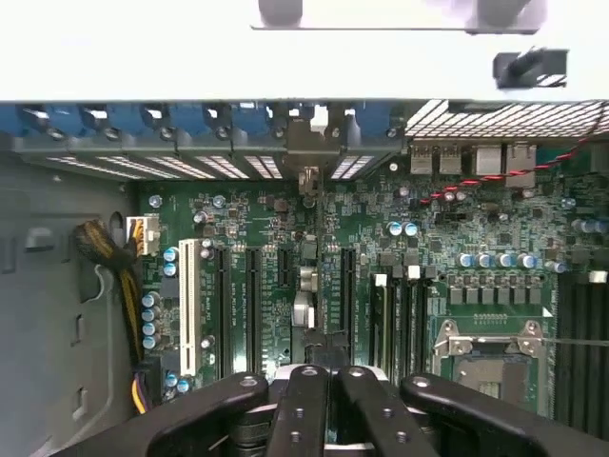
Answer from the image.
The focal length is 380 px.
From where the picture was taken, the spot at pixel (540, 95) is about 0.096 metres away.
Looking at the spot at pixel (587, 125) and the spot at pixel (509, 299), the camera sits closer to the spot at pixel (587, 125).
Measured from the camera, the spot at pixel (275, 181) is 0.245 metres away.
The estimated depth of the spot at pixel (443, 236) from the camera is 0.245 metres.
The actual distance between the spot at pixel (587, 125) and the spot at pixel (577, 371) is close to 0.170 metres.
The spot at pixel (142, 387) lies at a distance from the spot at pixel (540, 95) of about 0.238 metres.
